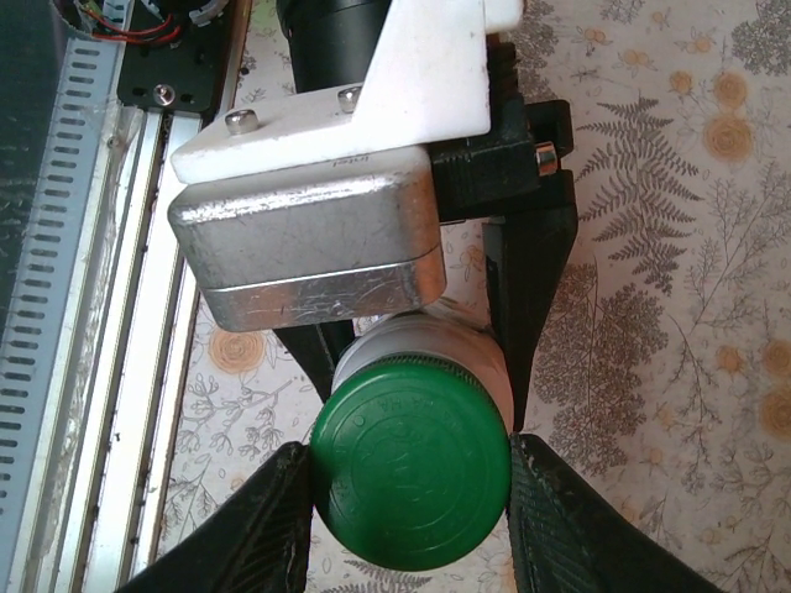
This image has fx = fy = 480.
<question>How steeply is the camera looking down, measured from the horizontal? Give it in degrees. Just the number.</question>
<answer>83</answer>
